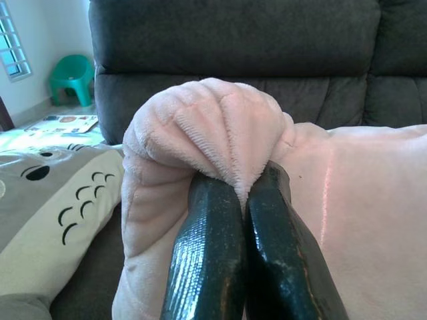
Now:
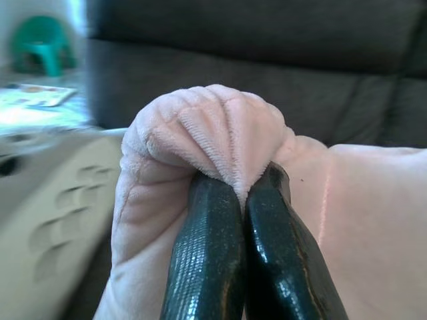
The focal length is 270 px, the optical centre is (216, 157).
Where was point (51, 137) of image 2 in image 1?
[68, 153]
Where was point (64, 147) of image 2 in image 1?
[77, 160]
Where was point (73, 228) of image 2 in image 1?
[81, 215]
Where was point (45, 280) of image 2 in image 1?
[61, 247]
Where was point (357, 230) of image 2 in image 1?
moved
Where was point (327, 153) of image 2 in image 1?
moved
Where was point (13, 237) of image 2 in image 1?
[40, 219]
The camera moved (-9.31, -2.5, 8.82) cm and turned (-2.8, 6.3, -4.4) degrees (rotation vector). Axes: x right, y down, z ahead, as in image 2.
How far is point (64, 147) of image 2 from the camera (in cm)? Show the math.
Match in image 1: (77, 160)
Lens distortion: small
Corrected for the turn = (77, 160) rotated by (2.8, -6.3, 4.4) degrees = (37, 134)
Disparity in x = 37 - 64 = -27 px
Pixels from centre = 37 - 216 = -179 px
Depth = (focal length * move right - pixels from centre * move ahead) / disparity = (270 * (-9.31) - (-179) * 8.82) / (-27) = (-2513.7 - (-1578.78)) / (-27) = -934.92 / (-27) = 34.6 cm
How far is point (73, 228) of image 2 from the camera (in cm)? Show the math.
Match in image 1: (81, 215)
Lens distortion: small
Corrected for the turn = (81, 215) rotated by (2.8, -6.3, 4.4) degrees = (39, 192)
Disparity in y = 192 - 228 = -36 px
Pixels from centre = 192 - 157 = 35 px
Depth = (focal length * move down - pixels from centre * move ahead) / disparity = (270 * (-2.5) - 35 * 8.82) / (-36) = (-675 - 308.7) / (-36) = -983.7 / (-36) = 27.3 cm
